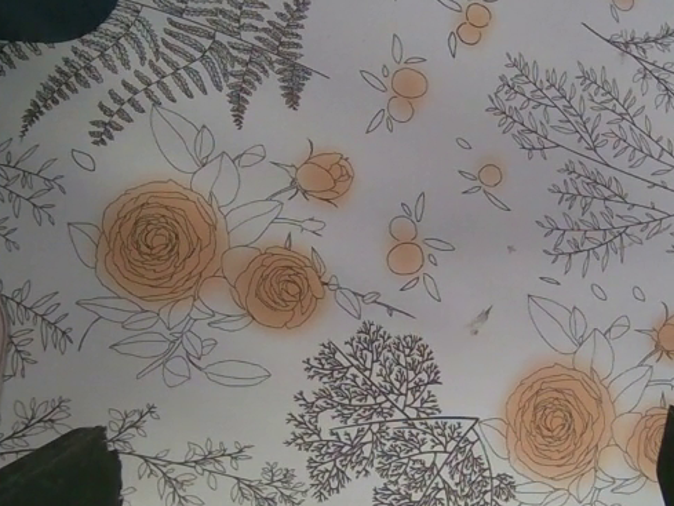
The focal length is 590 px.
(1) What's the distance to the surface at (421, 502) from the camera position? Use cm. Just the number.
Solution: 19.4
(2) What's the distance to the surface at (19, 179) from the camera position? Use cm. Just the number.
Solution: 19.5
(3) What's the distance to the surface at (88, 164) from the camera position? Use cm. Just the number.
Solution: 19.6
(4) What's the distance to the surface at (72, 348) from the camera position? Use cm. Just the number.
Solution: 19.1
